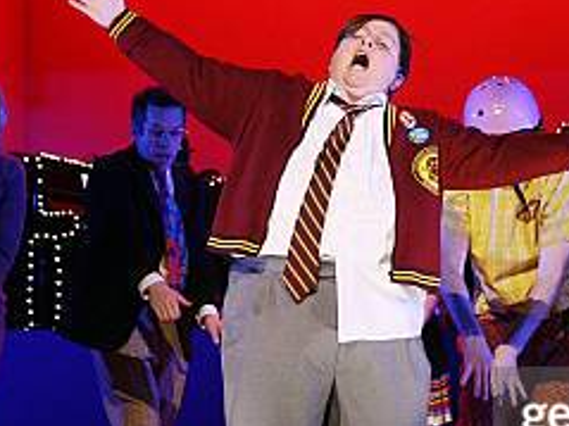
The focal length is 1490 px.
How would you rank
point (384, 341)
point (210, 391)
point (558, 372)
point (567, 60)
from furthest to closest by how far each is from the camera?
point (567, 60), point (210, 391), point (558, 372), point (384, 341)

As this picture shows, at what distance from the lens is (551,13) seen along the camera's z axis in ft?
39.3

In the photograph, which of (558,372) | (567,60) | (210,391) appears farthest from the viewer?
(567,60)

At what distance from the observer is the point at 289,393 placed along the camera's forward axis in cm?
357

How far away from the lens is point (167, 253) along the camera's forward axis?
4.83 meters

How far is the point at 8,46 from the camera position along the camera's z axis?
1183 cm

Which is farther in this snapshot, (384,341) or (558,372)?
(558,372)

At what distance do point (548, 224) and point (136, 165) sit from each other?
1.36 metres

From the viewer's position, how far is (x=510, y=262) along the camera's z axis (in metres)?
4.39

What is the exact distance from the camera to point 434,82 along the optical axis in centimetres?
1206

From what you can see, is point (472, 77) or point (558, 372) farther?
point (472, 77)

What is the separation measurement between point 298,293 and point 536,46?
8777 millimetres

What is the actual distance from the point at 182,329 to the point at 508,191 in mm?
1223

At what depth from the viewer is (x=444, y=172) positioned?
12.3 ft

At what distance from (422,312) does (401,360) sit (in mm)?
193

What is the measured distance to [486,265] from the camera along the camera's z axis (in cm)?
442

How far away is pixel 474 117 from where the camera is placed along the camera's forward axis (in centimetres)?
452

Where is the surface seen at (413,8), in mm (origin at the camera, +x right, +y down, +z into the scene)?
(1041, -1653, 12098)

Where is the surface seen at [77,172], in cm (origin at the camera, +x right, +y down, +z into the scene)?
(-116, -22, 845)

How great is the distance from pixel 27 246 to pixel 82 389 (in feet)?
2.65

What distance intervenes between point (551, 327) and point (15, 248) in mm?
1633

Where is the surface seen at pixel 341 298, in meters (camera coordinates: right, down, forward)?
(0.14, 0.21, 3.60)

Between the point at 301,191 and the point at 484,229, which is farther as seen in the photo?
the point at 484,229
